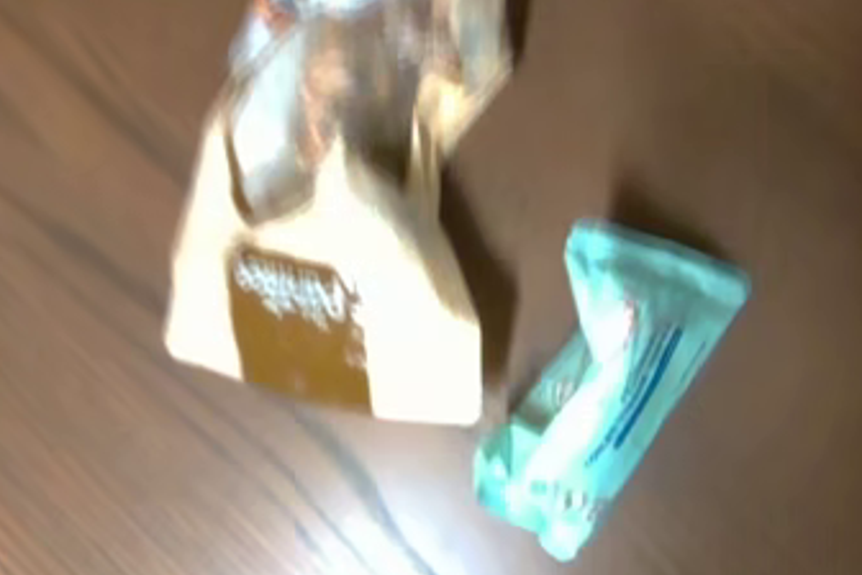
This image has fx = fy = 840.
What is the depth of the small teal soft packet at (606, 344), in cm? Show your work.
Real span ≈ 12.3 cm
Edge pixels: (495, 515), (672, 244)
Span in the image = √((672 - 495)² + (515 - 244)²) = 324 px
Depth = focal length · real span / span in the image = 840 · 12.3 / 324 = 31.9 cm
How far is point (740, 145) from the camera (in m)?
0.337
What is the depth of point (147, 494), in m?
0.398
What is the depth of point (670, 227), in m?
0.343
